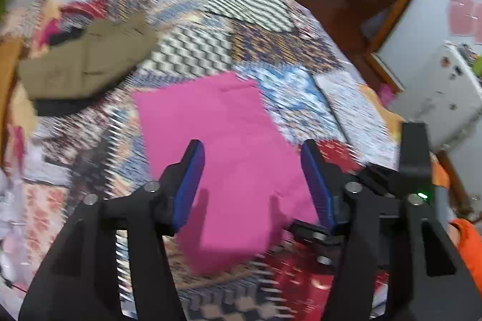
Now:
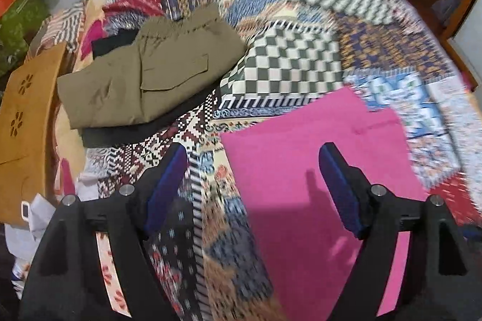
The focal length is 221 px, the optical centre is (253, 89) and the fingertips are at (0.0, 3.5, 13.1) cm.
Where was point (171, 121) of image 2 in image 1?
[101, 94]
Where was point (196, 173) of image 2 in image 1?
[115, 123]
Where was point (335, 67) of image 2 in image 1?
[225, 59]
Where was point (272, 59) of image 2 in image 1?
[173, 49]
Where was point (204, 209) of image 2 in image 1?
[118, 146]
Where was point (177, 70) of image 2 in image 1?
[111, 58]
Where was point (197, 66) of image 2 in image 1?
[125, 55]
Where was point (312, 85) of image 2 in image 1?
[204, 69]
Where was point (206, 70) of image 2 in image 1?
[131, 58]
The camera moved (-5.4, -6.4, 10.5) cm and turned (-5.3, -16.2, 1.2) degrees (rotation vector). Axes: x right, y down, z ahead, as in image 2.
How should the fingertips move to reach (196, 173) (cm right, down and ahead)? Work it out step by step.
Same point in image 1: (115, 123)
Lens distortion: large, but it mostly cancels out here
With the camera's turn undone = (115, 123) rotated by (5.3, 16.2, -1.2) degrees = (192, 101)
Parallax in y = 101 - 173 = -72 px
Pixels from centre = 101 - 89 = 12 px
Depth = (focal length × move down - pixels from centre × move ahead) / parallax = (221 × (-6.4) - 12 × 10.5) / (-72) = (-1414.4 - 126) / (-72) = -1540.4 / (-72) = 21.4 cm
Right of the camera ≈ -5.9 cm
Down from the camera ≈ 8.9 cm
From the fingertips = (right, down, depth) - fingertips = (-5.9, 8.9, 21.4) - (0.0, 3.5, 13.1) = (-5.9, 5.4, 8.3) cm
Between the fingers? no
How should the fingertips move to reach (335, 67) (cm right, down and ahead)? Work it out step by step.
Same point in image 1: (225, 59)
Lens distortion: too large to triangulate
Depth by eye ≈ 30.5 cm
Right of the camera ≈ 11.9 cm
Down from the camera ≈ -3.1 cm
From the fingertips = (right, down, depth) - fingertips = (11.9, -3.1, 30.5) - (0.0, 3.5, 13.1) = (11.9, -6.6, 17.4) cm
Between the fingers? no
